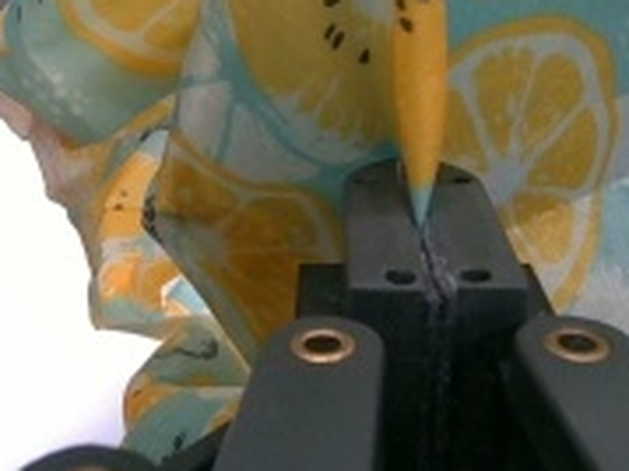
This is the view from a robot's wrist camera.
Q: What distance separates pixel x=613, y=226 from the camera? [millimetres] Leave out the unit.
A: 154
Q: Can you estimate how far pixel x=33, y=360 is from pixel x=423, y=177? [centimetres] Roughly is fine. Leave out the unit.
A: 28
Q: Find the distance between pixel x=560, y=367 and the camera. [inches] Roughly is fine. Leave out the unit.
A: 3
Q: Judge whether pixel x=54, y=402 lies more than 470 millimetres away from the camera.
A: No
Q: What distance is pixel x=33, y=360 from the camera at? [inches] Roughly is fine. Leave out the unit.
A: 13
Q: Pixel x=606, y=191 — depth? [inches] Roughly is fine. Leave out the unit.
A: 6
